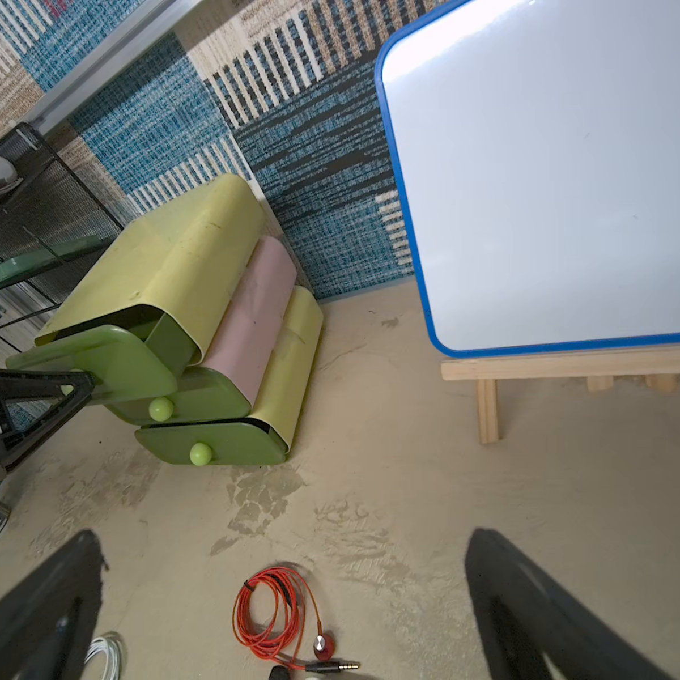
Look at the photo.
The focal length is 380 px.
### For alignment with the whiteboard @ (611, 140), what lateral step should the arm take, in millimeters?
Estimate: 176 millimeters right.

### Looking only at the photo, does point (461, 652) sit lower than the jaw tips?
Yes.

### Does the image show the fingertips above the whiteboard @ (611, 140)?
No.

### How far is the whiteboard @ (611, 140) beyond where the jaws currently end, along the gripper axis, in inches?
Around 6.7 inches to go.

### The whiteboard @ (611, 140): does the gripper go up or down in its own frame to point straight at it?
Move the gripper up.

